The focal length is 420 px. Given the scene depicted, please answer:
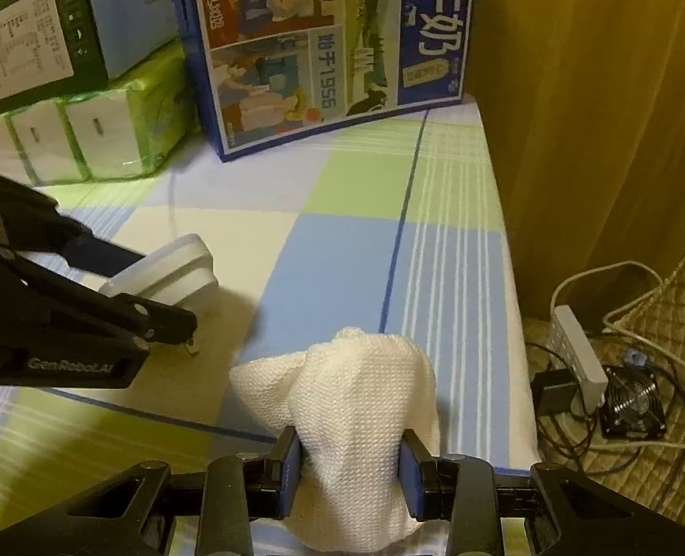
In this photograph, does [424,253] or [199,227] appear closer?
[424,253]

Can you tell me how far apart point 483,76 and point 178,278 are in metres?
0.447

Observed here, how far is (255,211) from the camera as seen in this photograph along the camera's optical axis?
0.321 metres

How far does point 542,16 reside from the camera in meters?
0.400

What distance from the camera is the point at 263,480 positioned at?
0.092 metres

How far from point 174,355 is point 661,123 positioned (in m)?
0.646

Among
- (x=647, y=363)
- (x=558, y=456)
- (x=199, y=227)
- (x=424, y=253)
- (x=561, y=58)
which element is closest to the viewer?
(x=424, y=253)

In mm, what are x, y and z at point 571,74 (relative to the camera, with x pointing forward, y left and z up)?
(444, -282, 266)

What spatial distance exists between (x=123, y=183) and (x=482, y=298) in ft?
1.081

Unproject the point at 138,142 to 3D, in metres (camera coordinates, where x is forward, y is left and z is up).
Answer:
(0.340, 0.179, 0.125)

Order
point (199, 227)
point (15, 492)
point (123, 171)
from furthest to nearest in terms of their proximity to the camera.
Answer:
point (123, 171) → point (199, 227) → point (15, 492)

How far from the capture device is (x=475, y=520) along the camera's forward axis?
0.211ft

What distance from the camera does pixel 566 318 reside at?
0.552m

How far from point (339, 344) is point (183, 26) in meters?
0.335

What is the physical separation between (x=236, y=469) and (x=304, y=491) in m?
0.046

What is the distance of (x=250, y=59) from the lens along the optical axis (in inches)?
12.62

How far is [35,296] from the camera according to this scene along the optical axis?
107 millimetres

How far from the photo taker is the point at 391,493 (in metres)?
0.122

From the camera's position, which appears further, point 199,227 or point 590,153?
point 590,153

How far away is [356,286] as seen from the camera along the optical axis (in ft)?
0.868

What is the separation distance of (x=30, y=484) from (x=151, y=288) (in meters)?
0.137

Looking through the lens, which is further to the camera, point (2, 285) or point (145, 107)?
point (145, 107)

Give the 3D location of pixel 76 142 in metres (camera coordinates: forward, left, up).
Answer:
(0.341, 0.251, 0.137)
